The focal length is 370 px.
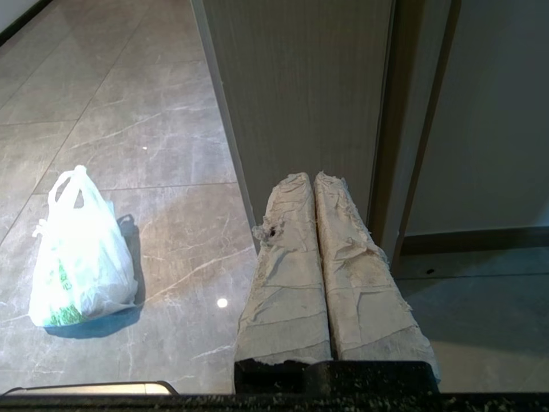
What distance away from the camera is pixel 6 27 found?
6.851 ft

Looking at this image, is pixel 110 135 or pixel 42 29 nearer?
pixel 110 135

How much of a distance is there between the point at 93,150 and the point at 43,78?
719 millimetres

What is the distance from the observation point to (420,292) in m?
0.853

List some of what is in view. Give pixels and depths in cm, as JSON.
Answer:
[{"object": "dark skirting", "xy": [513, 234], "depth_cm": 88.0}, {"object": "open wood-grain door", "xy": [301, 85], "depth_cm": 41.2}, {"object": "grey wall", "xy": [530, 115], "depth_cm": 63.3}, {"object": "darker frame strip", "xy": [394, 115], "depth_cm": 44.6}]

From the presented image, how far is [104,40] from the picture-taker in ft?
6.374

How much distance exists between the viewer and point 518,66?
558 millimetres

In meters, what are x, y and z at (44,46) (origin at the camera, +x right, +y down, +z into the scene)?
(-1.234, -0.858, 1.975)

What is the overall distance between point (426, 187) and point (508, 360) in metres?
0.405

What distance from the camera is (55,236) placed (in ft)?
2.678

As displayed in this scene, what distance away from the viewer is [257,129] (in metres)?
0.457

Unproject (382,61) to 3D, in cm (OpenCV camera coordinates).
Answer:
(11.6, -15.5, 39.3)

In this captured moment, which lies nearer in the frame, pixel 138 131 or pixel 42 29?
pixel 138 131

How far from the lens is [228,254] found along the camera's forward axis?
0.978 metres

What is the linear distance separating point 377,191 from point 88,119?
131.5 cm

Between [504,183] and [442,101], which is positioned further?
[504,183]

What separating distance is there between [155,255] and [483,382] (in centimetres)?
82.6

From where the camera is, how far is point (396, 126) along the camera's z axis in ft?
1.499
